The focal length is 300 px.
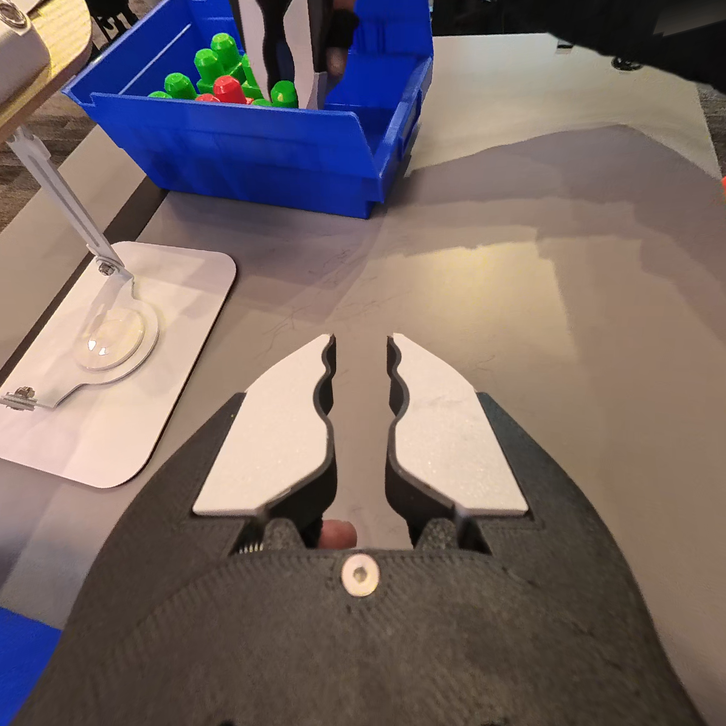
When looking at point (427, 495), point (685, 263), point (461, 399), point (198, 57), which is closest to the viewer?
point (427, 495)

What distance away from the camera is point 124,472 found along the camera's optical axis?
0.750 feet

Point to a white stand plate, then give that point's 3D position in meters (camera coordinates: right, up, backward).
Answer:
(177,353), at (-0.163, 0.008, -0.266)

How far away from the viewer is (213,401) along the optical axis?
0.25 m

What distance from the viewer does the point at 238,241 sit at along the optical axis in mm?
317

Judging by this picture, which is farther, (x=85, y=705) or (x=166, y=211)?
(x=166, y=211)

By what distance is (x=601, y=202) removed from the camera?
28.8cm

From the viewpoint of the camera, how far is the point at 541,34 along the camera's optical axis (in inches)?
16.31

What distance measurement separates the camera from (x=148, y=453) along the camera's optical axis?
23.3 cm

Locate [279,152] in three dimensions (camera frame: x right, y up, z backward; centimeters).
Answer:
(-7.3, 18.3, -26.6)

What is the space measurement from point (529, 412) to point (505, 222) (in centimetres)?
18.5

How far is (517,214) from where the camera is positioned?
293 mm

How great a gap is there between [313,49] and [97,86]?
0.726 ft

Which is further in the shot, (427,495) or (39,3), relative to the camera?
(39,3)

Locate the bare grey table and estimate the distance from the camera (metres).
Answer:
(511, 294), 0.259 metres

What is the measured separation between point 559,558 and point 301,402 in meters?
0.07

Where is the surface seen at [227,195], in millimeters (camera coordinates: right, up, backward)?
(-152, 188, -341)

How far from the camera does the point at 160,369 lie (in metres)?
0.26

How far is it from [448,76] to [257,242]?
34.4 cm
